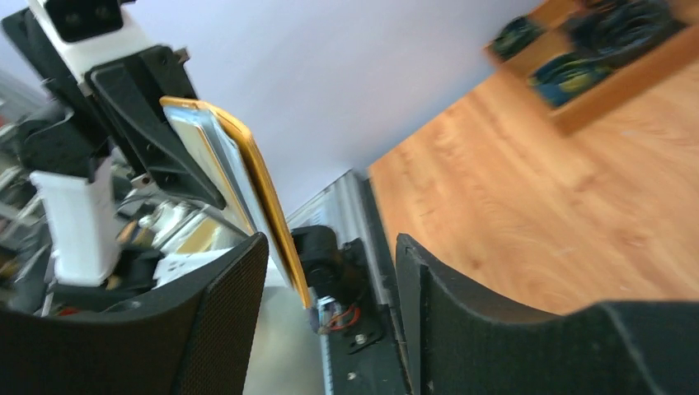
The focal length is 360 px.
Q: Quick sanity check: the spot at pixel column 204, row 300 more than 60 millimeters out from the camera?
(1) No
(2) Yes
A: (2)
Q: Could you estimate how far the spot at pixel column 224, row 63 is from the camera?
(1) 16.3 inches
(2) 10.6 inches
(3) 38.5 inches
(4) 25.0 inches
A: (4)
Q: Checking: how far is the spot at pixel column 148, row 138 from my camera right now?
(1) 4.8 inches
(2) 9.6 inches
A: (2)
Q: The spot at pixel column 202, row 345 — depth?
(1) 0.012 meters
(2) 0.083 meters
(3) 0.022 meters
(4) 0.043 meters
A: (2)
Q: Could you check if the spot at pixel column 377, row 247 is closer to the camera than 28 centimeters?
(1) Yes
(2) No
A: (2)
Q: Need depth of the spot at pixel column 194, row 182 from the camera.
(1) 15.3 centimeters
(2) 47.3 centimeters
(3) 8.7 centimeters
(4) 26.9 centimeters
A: (4)
